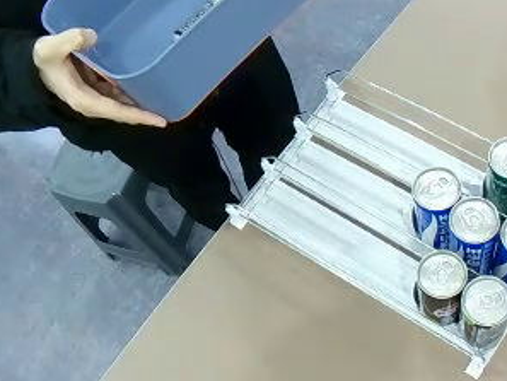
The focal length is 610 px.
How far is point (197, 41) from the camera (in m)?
0.548
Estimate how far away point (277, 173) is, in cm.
82.5
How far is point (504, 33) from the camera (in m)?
0.838
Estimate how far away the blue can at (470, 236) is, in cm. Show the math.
Physical span ≈ 4.9 cm
Opposite edges: (449, 236), (497, 236)
Span in pixels = 497 - 449 = 48 px
Depth = focal length * physical span / span in pixels = 610 * 4.9 / 48 = 62.3 cm
